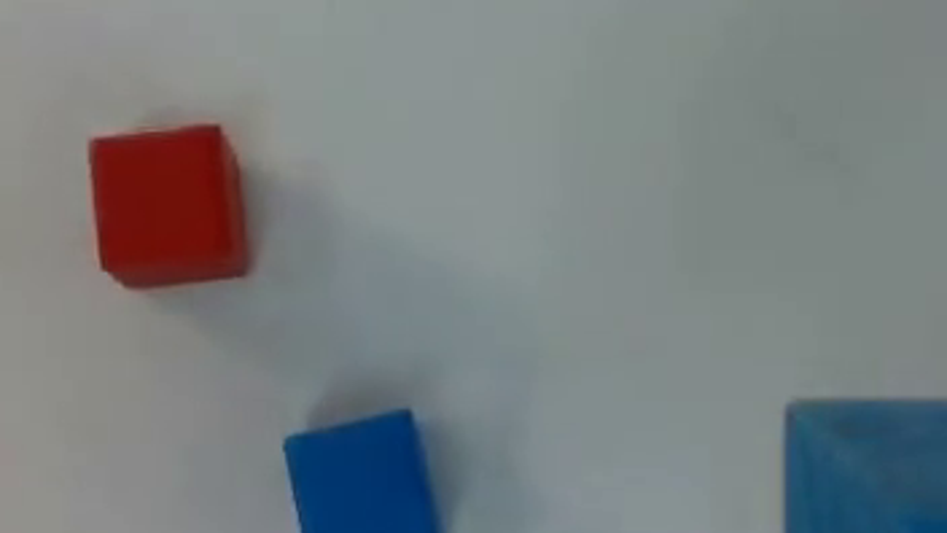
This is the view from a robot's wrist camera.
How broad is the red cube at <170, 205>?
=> That'd be about 3.2 centimeters.
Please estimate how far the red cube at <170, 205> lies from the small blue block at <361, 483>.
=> 7.4 centimeters
